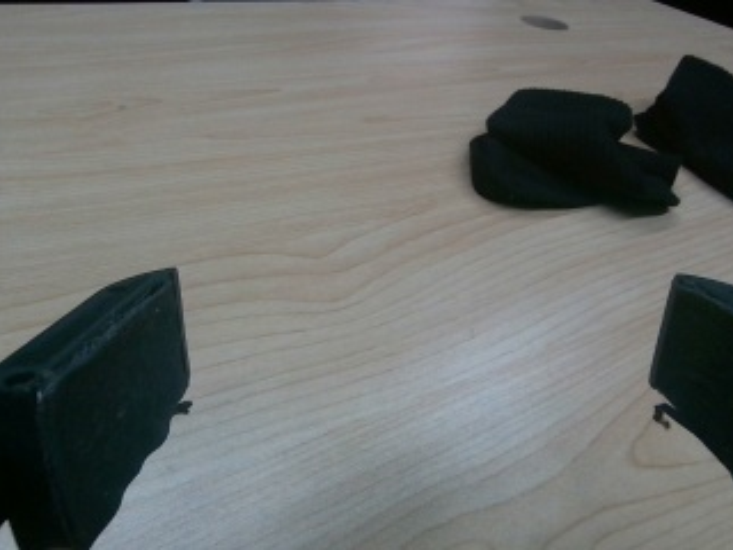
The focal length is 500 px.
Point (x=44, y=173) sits 22cm from the camera.
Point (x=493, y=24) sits 48cm from the camera.
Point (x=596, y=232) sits 23cm from the camera.
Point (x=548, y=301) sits 19cm from the camera.
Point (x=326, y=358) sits 16cm from the camera.
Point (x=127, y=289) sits 8cm from the camera.
